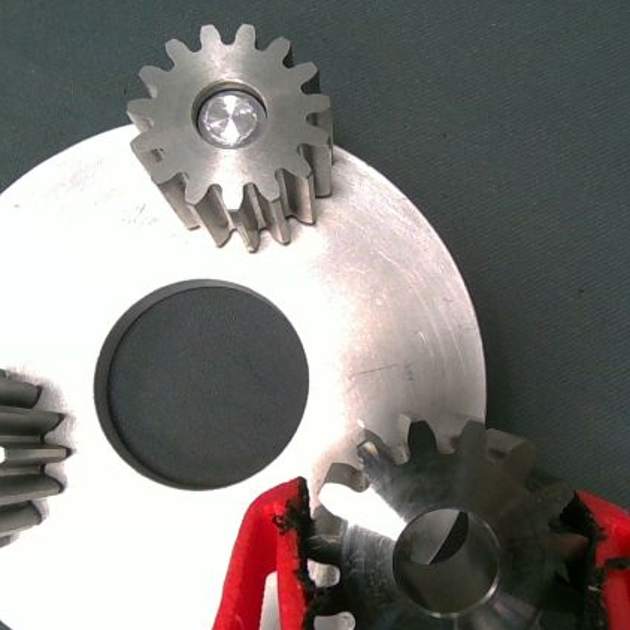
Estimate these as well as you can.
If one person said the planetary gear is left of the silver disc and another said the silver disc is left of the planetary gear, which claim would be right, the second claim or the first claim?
the second claim
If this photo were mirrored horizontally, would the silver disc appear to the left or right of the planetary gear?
right
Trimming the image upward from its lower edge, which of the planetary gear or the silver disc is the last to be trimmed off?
the planetary gear
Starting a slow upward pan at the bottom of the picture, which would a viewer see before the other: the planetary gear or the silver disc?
the silver disc
